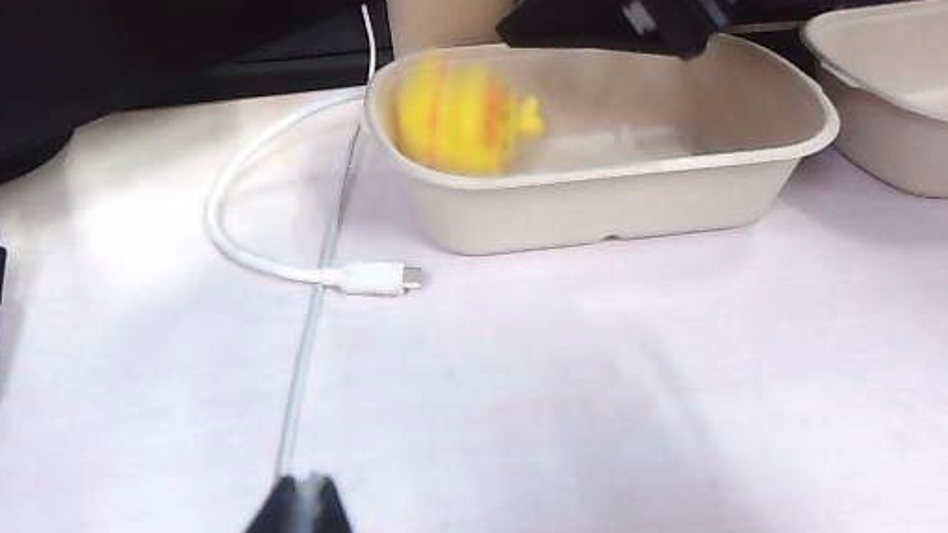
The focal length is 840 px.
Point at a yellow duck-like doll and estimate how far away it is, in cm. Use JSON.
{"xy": [464, 114], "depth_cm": 36.4}
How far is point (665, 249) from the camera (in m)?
0.339
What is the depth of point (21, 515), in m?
0.249
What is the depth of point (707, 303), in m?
0.313
